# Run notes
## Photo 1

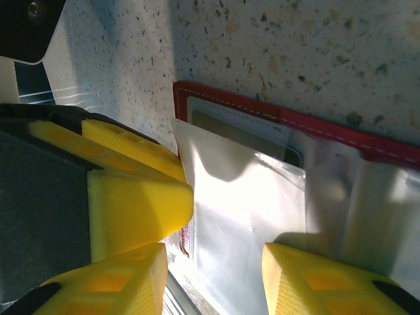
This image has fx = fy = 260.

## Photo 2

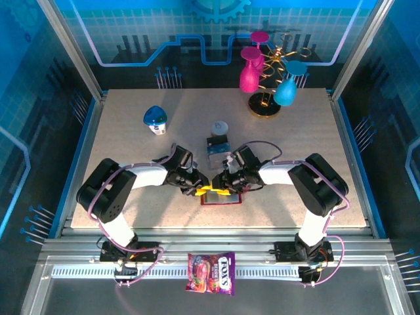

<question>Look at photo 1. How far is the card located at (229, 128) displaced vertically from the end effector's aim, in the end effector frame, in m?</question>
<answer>Around 0.041 m up, I think.</answer>
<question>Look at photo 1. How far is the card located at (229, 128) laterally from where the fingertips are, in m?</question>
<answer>Best guess: 0.005 m to the right.</answer>
